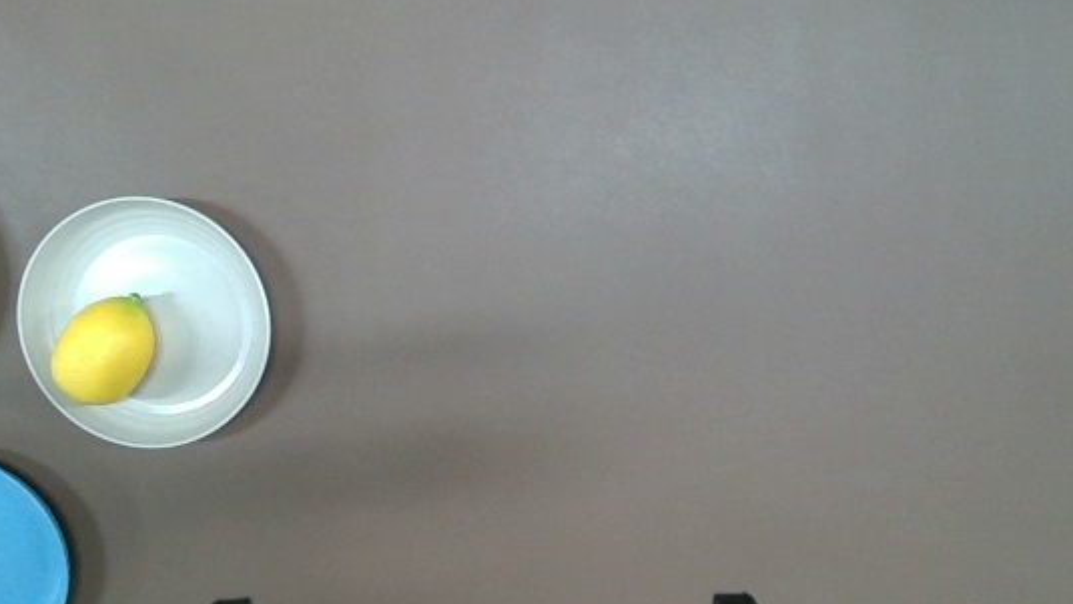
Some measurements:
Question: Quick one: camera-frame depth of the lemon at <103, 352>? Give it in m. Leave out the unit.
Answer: 0.555

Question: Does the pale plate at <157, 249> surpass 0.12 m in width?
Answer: yes

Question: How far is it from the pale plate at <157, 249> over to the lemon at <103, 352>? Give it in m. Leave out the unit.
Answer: 0.099

